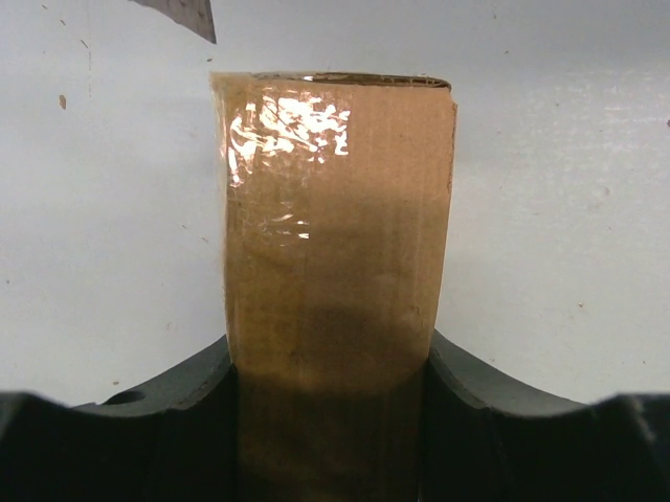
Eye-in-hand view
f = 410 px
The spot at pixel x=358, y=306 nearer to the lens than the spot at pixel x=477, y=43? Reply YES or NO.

YES

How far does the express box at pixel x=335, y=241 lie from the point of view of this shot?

91 mm

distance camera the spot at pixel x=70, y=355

260 mm

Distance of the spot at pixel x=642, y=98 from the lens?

145 mm

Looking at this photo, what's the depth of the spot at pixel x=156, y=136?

214 mm

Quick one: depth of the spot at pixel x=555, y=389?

169 mm

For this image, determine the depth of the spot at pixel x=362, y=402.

97 mm

